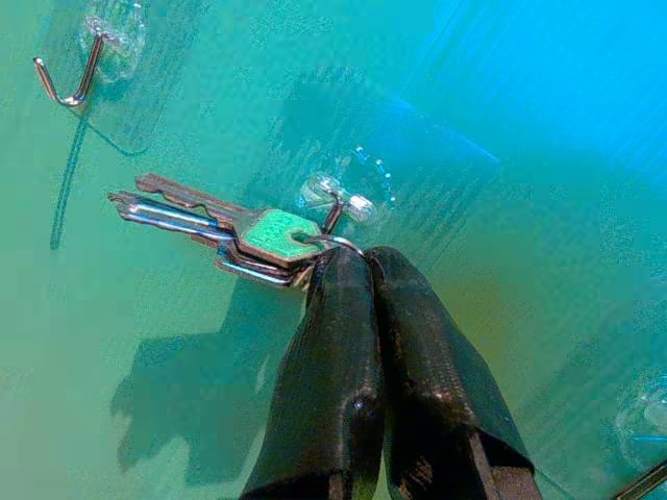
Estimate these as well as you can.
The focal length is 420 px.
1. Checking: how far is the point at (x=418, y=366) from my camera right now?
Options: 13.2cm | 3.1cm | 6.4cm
6.4cm
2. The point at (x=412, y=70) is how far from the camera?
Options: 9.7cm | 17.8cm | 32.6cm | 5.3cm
9.7cm
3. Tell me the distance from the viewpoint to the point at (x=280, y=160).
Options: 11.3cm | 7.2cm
11.3cm
